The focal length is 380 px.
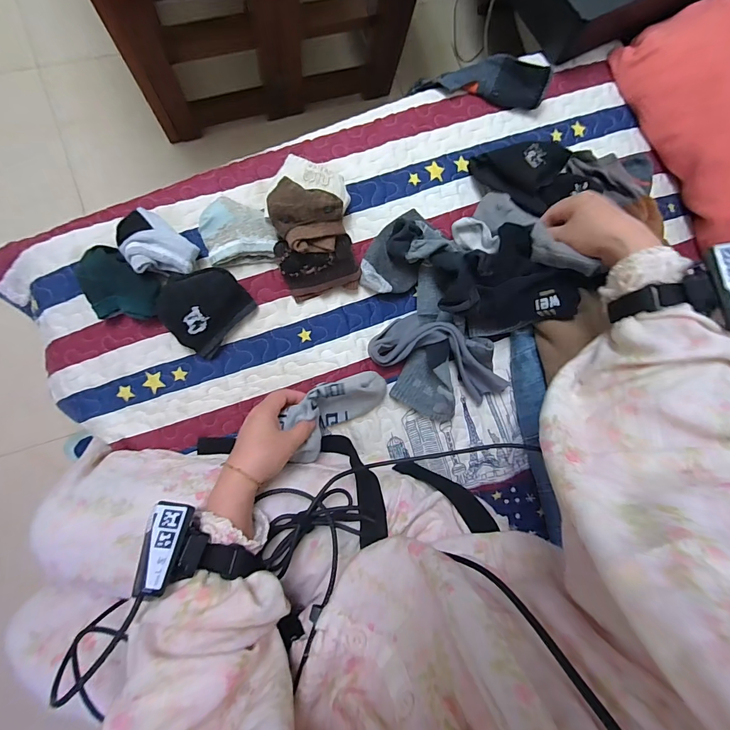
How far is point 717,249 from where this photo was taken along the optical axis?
12.44 inches

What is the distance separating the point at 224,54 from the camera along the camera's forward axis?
0.752 m

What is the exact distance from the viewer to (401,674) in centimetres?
28.9

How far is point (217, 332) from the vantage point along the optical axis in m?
0.460

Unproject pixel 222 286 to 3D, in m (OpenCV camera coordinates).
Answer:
(-0.164, -0.091, 0.439)

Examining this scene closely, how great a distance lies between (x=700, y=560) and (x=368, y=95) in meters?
1.164

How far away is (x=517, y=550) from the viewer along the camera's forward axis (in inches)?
15.62

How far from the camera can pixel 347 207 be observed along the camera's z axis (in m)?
0.474

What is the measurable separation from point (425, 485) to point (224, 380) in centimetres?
28.5

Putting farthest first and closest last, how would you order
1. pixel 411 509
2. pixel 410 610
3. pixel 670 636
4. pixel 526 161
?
pixel 526 161, pixel 411 509, pixel 410 610, pixel 670 636

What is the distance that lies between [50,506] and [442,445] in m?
0.447

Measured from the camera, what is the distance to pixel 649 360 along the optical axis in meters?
0.322

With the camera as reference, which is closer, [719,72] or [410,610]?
[410,610]

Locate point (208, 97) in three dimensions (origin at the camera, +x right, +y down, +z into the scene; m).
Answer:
(-0.335, -0.573, 0.816)

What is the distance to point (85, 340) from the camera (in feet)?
1.525

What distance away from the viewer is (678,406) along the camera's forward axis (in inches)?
11.94

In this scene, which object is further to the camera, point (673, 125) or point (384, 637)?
point (673, 125)

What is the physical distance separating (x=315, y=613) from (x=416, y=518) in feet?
0.466

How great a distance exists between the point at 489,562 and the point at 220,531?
267 millimetres

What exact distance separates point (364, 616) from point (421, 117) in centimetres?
58.2

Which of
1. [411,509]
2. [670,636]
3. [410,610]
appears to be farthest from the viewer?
[411,509]

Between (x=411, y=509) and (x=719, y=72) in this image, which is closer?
(x=411, y=509)

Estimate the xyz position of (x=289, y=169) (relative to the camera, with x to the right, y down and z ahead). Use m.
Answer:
(-0.087, -0.227, 0.444)
